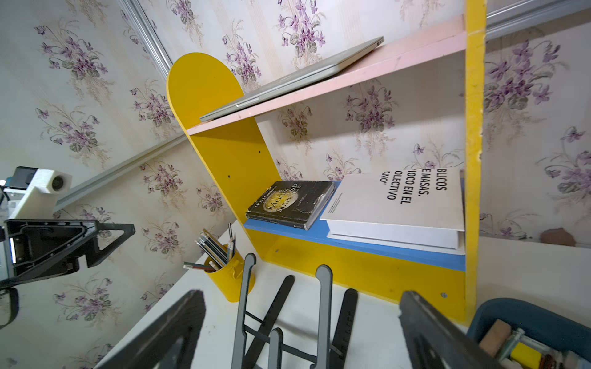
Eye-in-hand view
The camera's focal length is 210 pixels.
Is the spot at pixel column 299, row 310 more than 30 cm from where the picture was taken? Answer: Yes.
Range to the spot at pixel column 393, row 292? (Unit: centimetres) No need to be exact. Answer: About 42 cm.
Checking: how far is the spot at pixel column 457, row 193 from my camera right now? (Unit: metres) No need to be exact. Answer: About 0.32 m.
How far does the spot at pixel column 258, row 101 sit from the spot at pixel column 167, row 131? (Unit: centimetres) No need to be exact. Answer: About 64 cm.
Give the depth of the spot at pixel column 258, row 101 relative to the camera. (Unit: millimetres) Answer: About 305 mm.
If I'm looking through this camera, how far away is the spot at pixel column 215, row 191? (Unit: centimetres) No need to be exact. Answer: About 91 cm.
